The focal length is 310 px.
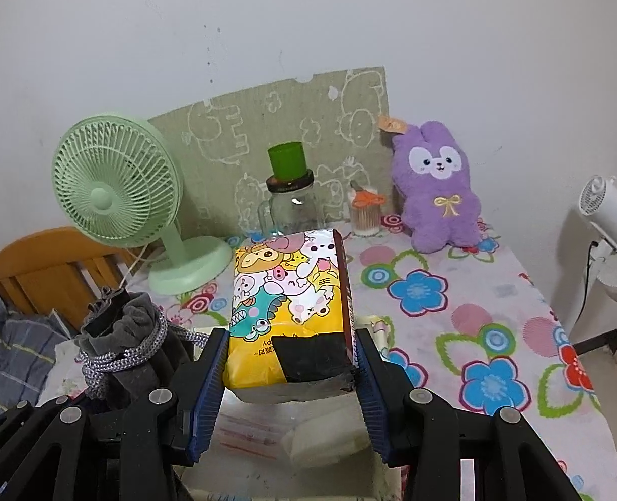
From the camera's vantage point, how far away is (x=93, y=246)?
634mm

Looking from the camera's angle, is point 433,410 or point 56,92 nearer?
point 433,410

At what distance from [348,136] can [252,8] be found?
0.950 feet

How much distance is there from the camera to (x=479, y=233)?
448mm

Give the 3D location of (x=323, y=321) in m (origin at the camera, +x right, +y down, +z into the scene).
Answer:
(0.006, 0.025, 0.109)

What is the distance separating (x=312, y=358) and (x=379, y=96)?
1.653ft

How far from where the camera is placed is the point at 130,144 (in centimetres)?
33.0

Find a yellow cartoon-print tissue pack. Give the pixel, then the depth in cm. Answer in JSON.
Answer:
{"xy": [288, 312], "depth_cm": 11.3}

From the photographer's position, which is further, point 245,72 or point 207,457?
point 245,72

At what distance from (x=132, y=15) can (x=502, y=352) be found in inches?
30.99

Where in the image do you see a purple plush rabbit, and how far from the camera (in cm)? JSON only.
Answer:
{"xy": [439, 186], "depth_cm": 43.7}

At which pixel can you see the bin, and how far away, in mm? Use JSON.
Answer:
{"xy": [293, 500], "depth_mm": 129}

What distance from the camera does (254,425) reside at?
260mm

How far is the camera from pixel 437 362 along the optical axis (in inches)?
11.56

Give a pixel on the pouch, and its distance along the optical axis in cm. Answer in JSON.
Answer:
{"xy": [127, 342], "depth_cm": 9.9}

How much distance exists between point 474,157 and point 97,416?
2.094 feet

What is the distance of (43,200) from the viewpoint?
0.60 m

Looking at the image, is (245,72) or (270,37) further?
(245,72)

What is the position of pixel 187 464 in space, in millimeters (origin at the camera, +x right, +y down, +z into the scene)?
(-29, 53, 59)

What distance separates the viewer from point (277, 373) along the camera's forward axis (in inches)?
3.77

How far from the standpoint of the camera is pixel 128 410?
0.207 ft

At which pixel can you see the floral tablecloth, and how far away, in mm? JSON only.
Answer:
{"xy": [494, 342], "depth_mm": 294}
